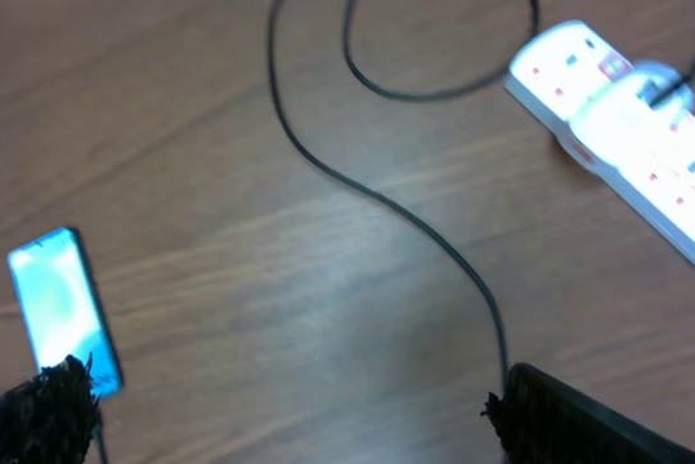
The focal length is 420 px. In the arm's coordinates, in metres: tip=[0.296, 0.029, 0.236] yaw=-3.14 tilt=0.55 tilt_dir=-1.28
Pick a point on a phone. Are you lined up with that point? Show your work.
Phone: pixel (63, 315)
Where the gripper would land: (357, 302)
Offset right in the picture ~ -0.267 m
Offset up in the picture ~ -0.018 m
Picture right, in the arm's axes = (cos(yaw), sin(yaw)) = (cos(-3.14), sin(-3.14)) = (-1.000, -0.002)
Picture up, in the arm's axes = (-sin(yaw), cos(yaw)) = (0.002, -1.000)
Move = offset right * picture right + offset up * picture up = -0.267 * (-1.000, -0.002) + (-0.018) * (0.002, -1.000) = (0.267, 0.019) m
New position = tip + move = (0.296, 0.029) + (0.267, 0.019) = (0.563, 0.048) m
Distance to move = sqrt(0.267**2 + 0.019**2) = 0.268 m
Lined up (within 0.02 m)? 0.268 >= 0.02, so no
